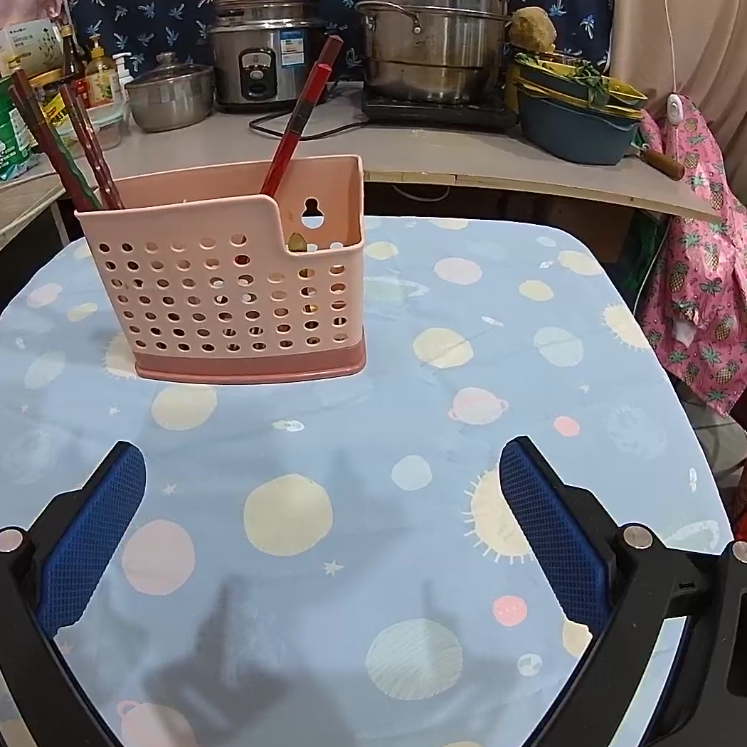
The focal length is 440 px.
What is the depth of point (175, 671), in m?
0.17
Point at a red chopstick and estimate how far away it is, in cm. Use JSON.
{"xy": [322, 68], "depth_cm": 19.0}
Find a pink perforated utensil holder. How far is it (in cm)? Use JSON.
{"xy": [208, 290], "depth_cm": 27.6}
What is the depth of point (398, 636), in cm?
18.3
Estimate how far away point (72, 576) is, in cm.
6.7
